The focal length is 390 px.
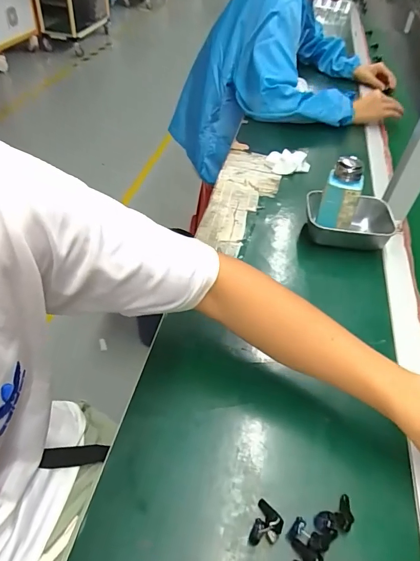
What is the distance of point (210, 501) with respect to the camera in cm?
36.2

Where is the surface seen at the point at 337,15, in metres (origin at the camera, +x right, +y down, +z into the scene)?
(0.570, -1.183, 1.746)

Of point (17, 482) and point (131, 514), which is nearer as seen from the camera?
point (131, 514)

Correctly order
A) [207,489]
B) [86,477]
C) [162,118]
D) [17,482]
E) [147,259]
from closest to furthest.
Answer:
[147,259]
[207,489]
[17,482]
[86,477]
[162,118]

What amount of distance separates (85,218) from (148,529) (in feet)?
0.90

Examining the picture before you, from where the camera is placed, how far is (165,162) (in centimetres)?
163.6

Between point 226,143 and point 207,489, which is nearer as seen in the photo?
point 207,489

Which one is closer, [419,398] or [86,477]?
[419,398]

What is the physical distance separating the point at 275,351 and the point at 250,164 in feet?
1.65

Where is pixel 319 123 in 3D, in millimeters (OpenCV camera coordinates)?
(260, -374, 931)

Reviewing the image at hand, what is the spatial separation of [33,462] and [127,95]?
1549 mm

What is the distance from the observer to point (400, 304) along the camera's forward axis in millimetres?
649

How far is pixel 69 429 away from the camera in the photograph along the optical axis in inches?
21.34

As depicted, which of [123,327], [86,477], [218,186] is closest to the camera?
[86,477]

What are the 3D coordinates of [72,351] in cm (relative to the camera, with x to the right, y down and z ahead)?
(-47.4, 24.4, 134.7)

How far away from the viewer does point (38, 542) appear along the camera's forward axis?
45.6 cm

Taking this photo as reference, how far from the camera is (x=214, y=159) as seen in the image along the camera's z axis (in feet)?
3.87

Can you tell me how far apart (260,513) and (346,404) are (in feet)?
0.52

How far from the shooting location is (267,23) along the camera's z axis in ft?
2.94

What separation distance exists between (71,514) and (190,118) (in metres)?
1.08

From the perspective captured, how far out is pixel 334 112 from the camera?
92.8 cm

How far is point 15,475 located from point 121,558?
159mm

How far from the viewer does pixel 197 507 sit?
35.7 cm
